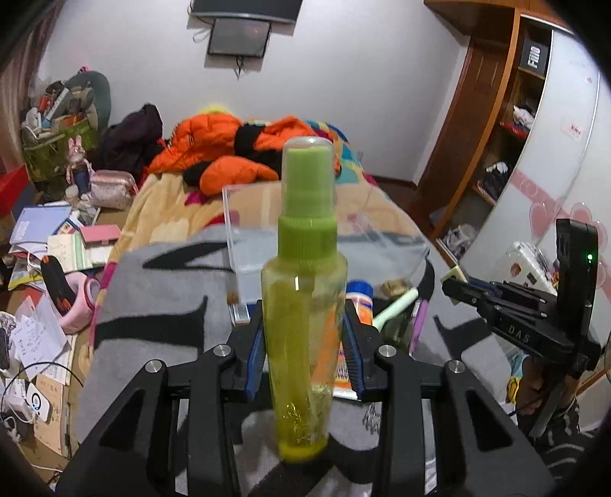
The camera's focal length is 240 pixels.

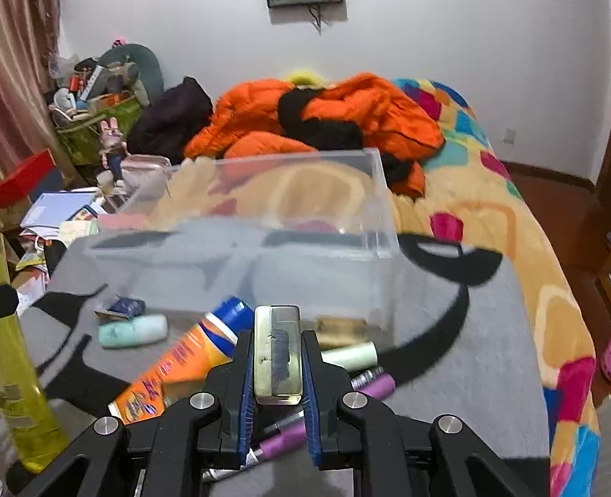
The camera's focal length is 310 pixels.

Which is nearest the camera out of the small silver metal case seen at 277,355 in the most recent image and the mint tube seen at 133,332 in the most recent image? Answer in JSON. {"result": "small silver metal case"}
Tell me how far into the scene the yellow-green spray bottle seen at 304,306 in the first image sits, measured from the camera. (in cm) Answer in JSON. {"result_cm": 8.1}
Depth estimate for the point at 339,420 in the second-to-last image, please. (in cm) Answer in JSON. {"result_cm": 17.7}
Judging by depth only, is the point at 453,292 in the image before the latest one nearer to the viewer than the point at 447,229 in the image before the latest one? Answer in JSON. {"result": true}
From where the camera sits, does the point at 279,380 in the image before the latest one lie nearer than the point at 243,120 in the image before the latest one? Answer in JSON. {"result": true}
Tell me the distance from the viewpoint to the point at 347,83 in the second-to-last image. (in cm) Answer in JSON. {"result_cm": 154.0}
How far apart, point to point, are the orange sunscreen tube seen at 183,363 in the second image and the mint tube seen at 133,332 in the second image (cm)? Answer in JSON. {"result_cm": 7.9}
